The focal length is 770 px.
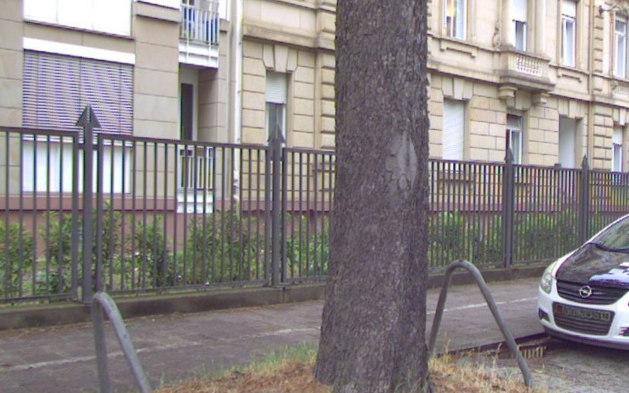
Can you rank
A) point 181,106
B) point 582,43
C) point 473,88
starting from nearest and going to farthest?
point 181,106
point 473,88
point 582,43

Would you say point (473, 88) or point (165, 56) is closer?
point (165, 56)

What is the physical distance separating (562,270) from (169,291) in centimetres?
443

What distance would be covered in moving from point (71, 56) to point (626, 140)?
20.9 metres

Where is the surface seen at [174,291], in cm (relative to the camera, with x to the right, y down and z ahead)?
(-164, 107, 910)

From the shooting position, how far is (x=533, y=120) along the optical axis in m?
23.9

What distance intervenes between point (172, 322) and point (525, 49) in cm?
1752

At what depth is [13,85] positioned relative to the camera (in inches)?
532

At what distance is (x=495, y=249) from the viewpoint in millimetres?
13585

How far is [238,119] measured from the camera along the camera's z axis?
54.8 feet

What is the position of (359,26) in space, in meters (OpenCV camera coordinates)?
(0.28, -1.02, 4.79)

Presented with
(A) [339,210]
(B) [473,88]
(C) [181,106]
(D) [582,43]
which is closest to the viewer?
(A) [339,210]

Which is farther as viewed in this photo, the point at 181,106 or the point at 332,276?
the point at 181,106

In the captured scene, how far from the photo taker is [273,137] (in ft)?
32.7

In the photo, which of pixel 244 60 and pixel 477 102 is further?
pixel 477 102

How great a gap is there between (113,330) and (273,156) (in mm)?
3247

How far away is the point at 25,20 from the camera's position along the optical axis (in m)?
13.6

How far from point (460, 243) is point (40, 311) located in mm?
7473

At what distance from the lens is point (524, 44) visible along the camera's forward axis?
24.0 m

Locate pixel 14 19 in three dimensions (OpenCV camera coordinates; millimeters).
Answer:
(-5190, -2948, 13521)

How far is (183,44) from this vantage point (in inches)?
621

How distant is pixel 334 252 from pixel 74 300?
414 cm

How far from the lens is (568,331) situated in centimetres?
752
